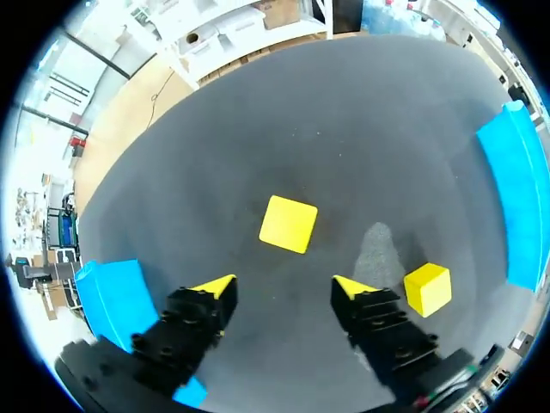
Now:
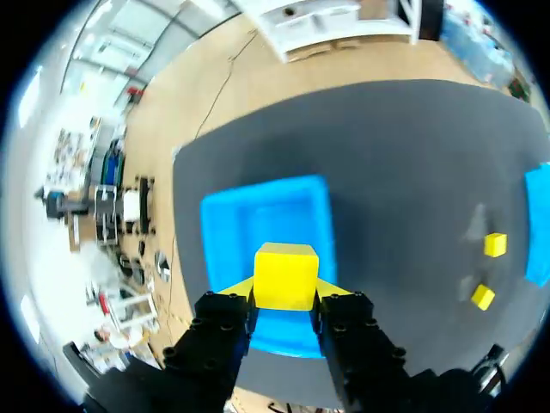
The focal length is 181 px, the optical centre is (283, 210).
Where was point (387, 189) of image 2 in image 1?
[183, 243]
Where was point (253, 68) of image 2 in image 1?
[171, 102]
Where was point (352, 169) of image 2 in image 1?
[152, 225]
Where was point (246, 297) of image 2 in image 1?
on the gripper
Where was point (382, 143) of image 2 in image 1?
[175, 179]
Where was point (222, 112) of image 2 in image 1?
hidden
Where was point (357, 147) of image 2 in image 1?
[153, 196]
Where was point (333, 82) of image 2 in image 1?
hidden
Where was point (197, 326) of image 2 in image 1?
on the gripper
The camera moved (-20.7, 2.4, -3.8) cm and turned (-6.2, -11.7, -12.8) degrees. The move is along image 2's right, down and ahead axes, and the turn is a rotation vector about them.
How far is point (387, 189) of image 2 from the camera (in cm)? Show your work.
Match in image 1: (183, 243)
Lens distortion: too large to triangulate
Estimated depth ≈ 21.5 cm
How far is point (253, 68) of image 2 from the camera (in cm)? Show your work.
Match in image 1: (171, 102)
Lens distortion: too large to triangulate
Estimated depth ≈ 115.3 cm
